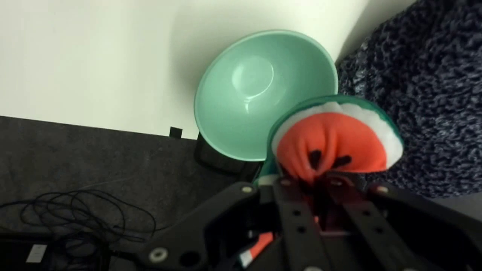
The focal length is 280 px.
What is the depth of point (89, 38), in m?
0.316
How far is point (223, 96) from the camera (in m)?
0.367
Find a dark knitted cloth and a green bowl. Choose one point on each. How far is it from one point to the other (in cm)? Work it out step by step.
Dark knitted cloth: pixel (412, 70), depth ~ 33.3 cm
Green bowl: pixel (273, 70), depth ~ 37.4 cm
Difference in the image plane ~ 16.3 cm
Depth difference = 37.4 - 33.3 = 4.1 cm
Straight-line distance = sqrt(difference in the image plane**2 + depth difference**2) = sqrt(16.3**2 + 4.1**2) = 16.8 cm
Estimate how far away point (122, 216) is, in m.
1.575
